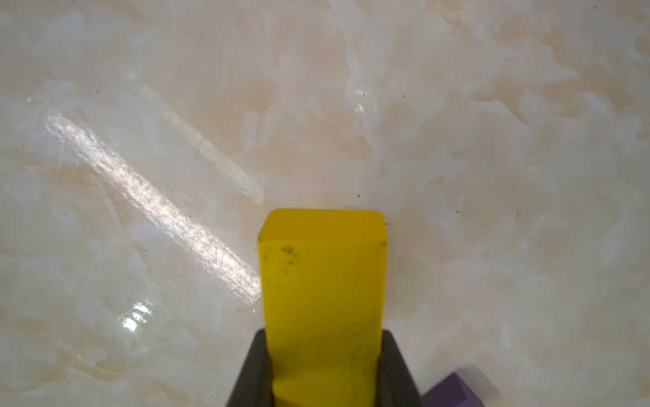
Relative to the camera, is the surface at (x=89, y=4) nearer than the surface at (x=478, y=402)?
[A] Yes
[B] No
[A]
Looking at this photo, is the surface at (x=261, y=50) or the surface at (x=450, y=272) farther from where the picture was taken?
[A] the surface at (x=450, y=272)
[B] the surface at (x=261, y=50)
[A]
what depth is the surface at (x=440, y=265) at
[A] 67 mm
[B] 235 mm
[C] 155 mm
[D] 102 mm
[C]
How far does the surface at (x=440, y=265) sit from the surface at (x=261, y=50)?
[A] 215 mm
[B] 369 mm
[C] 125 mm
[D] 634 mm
[C]
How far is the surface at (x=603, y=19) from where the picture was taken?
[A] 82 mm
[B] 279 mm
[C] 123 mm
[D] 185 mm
[C]
